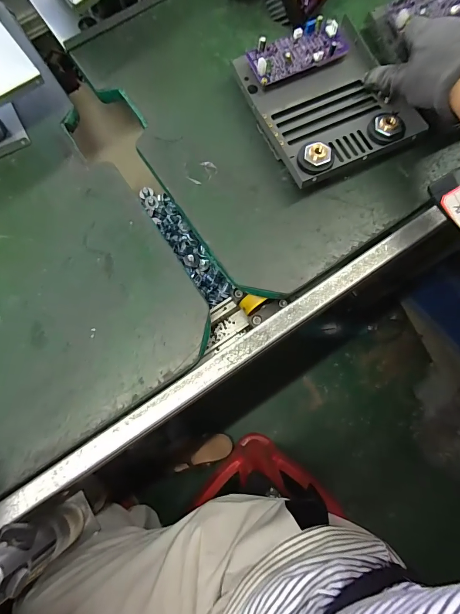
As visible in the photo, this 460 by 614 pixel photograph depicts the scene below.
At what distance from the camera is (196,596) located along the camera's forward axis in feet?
1.228

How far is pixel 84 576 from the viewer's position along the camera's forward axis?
44.2cm

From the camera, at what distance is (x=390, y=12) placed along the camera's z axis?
388 mm

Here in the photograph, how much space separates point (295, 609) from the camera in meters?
0.303

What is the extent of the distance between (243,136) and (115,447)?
0.363 m

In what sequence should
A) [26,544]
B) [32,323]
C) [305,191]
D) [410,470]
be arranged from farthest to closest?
1. [410,470]
2. [305,191]
3. [32,323]
4. [26,544]

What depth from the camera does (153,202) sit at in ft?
1.466

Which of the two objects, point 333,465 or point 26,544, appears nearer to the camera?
point 26,544

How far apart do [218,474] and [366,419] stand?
0.479m

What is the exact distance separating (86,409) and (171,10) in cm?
50.9

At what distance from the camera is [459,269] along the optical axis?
0.791 metres

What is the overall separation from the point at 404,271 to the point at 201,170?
1.854ft

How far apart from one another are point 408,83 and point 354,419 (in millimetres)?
917

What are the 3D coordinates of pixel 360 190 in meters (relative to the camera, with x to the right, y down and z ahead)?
(0.146, -0.131, 0.364)

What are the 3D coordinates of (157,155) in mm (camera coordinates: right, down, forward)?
(-85, -177, 378)

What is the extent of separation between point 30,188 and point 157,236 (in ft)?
0.534

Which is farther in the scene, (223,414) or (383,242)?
(223,414)

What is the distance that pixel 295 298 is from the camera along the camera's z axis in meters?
0.339

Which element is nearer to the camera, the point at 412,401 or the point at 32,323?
the point at 32,323

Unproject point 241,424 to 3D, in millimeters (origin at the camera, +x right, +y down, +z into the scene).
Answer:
(35, 366, 1009)

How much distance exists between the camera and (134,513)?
0.751 m

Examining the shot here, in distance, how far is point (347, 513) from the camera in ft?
3.171

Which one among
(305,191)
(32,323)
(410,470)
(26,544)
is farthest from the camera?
(410,470)
